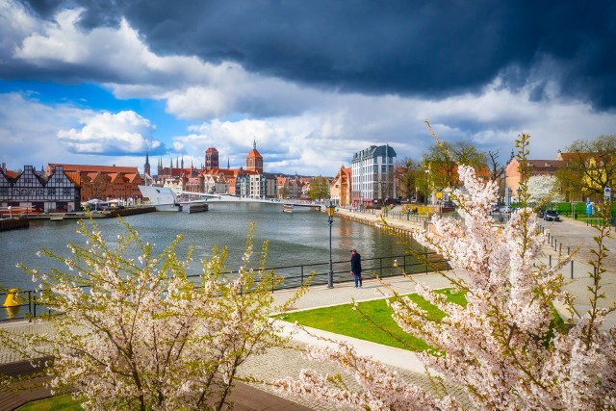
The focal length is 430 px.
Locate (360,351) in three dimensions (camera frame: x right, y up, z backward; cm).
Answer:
(148, -412, -1202)

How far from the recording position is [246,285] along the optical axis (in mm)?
6484

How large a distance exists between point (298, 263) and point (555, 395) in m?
38.3

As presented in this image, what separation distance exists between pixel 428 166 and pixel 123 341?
4977 mm

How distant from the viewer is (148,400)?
19.1 feet

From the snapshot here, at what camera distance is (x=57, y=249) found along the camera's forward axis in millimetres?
51906

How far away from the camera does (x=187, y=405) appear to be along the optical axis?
5648 mm

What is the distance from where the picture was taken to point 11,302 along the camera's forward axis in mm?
21000

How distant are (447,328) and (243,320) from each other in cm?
277

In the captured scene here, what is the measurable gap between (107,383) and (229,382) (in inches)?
68.6

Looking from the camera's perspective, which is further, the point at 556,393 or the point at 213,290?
the point at 213,290

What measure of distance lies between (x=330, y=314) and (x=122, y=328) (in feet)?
35.9

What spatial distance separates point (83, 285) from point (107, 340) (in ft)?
5.33

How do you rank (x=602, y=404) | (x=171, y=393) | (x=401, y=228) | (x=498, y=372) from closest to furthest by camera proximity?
(x=602, y=404), (x=498, y=372), (x=171, y=393), (x=401, y=228)

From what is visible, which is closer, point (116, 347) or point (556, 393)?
point (556, 393)

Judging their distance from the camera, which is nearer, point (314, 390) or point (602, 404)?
point (602, 404)

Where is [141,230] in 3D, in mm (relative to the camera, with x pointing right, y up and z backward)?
(-28802, -4341, -74062)

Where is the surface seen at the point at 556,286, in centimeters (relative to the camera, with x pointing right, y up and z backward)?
(223, -72, -382)

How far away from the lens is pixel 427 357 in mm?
4152

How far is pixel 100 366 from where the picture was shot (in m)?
7.05

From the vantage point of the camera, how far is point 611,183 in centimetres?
444

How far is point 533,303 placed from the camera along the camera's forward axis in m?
3.69

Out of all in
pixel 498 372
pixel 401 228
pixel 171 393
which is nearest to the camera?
pixel 498 372
